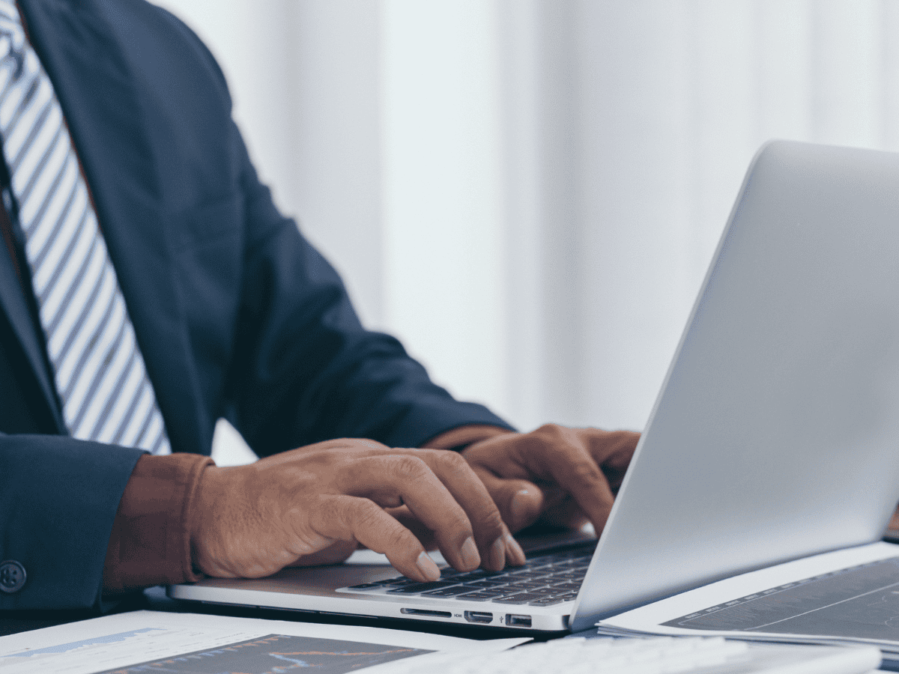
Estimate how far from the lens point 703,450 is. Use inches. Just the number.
26.3

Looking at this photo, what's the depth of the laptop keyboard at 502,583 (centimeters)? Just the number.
74.4

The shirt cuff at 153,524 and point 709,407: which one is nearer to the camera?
point 709,407

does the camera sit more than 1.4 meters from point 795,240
nope

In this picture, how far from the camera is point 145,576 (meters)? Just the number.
0.775

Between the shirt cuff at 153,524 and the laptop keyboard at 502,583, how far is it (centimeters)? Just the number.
20.0

